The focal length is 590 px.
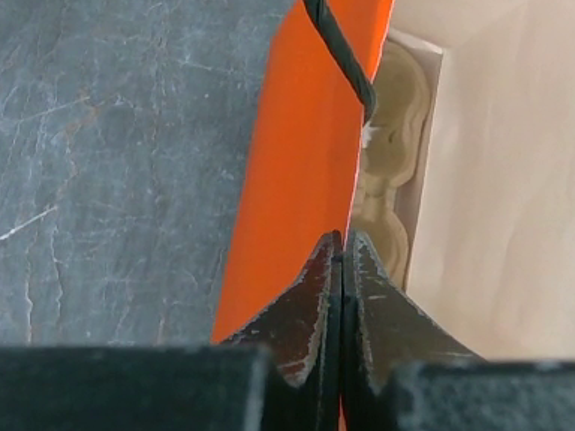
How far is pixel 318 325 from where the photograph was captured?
90mm

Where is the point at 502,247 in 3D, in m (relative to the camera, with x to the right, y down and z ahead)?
(0.118, 0.018, 0.314)

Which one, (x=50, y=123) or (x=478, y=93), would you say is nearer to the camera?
(x=478, y=93)

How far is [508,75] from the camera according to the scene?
321 millimetres

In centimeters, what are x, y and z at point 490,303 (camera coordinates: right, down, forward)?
(11.1, 4.8, 31.5)

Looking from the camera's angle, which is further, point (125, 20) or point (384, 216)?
point (125, 20)

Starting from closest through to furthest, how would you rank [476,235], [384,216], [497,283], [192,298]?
[497,283] < [476,235] < [384,216] < [192,298]

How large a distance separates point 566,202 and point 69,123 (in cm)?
36.7

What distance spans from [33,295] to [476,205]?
1.041 ft

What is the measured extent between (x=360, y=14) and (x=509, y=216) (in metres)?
0.19

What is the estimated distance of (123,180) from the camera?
1.496ft

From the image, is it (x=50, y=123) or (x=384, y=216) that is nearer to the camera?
(x=384, y=216)

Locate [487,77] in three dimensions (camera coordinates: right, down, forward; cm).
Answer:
(12.1, -8.3, 33.9)

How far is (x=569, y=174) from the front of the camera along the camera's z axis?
0.28m

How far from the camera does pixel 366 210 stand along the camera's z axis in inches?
14.56

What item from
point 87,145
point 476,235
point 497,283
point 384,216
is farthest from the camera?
point 87,145

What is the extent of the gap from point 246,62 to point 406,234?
0.642 feet

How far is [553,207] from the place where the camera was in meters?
0.28

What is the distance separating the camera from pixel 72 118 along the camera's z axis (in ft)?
1.54

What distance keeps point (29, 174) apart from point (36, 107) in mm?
55

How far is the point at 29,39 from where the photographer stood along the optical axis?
1.598 feet

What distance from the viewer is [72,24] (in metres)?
0.49

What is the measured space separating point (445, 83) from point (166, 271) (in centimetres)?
23.8
